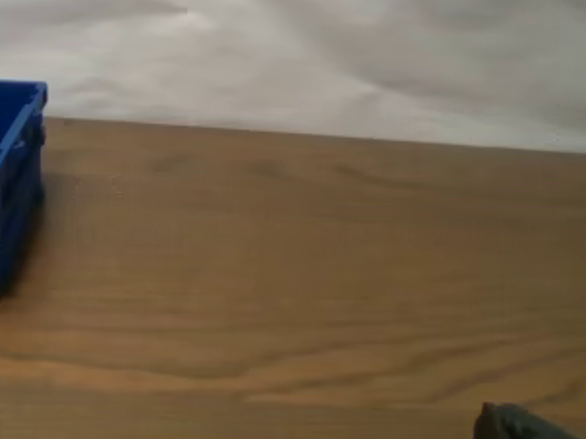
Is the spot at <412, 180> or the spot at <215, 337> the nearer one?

The spot at <215, 337>, it seems.

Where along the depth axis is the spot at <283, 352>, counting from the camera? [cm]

About 34.6 centimetres.

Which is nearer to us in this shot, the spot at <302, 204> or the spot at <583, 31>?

That's the spot at <302, 204>.

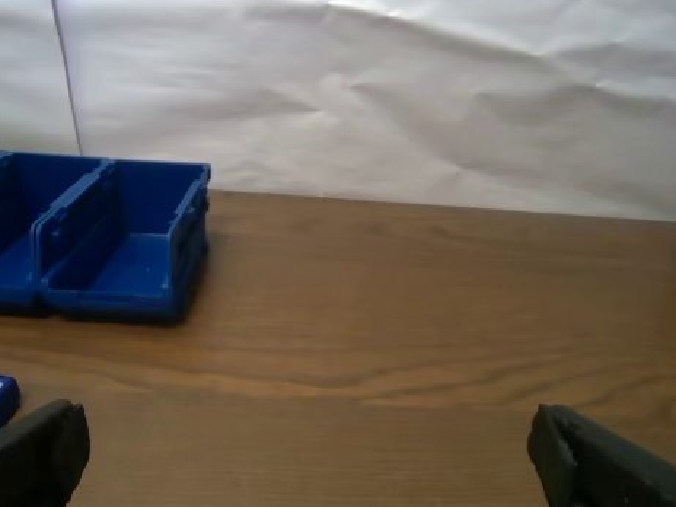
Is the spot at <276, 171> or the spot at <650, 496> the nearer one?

The spot at <650, 496>, it seems.

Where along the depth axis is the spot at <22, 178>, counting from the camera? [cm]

About 45.0 centimetres.

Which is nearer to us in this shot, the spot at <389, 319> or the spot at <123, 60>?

That's the spot at <389, 319>.

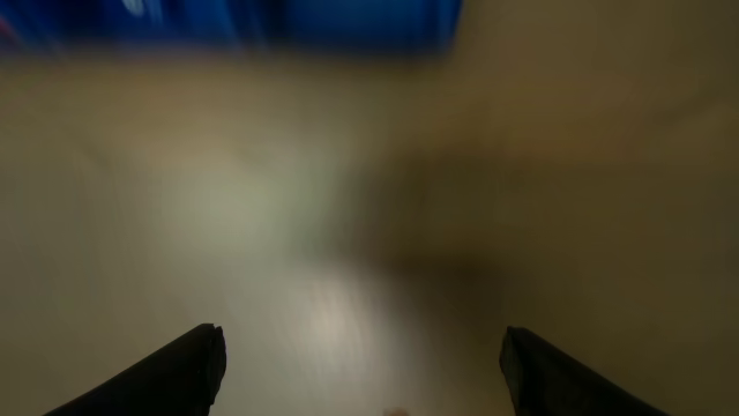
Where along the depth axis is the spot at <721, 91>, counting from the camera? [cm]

About 21.8 centimetres.

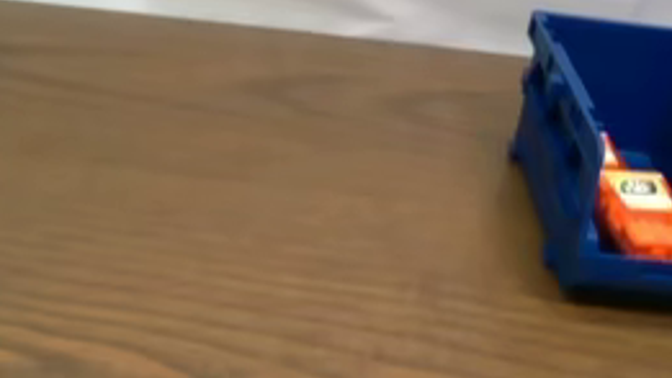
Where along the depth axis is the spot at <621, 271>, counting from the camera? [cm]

About 37.0 centimetres.

